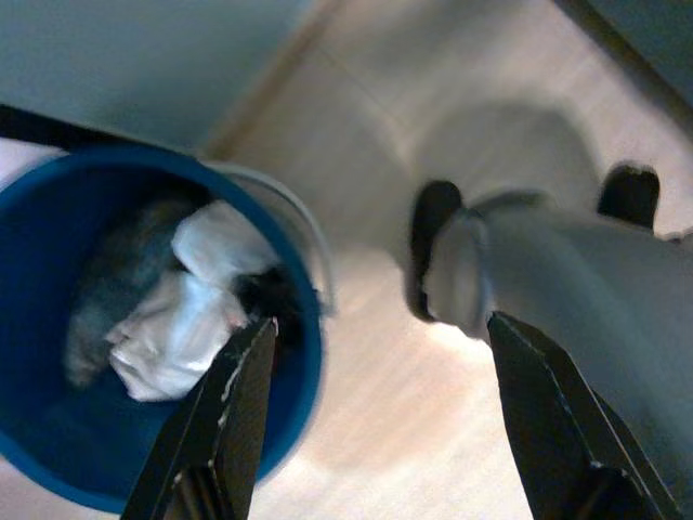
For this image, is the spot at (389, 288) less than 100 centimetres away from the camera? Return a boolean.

true

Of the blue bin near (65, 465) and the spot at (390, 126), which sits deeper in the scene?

the spot at (390, 126)

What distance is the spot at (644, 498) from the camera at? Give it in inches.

2.5 inches

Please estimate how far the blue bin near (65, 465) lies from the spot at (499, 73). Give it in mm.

628 millimetres

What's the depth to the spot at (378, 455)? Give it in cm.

64.9 centimetres

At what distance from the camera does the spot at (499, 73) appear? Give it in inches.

22.4 inches

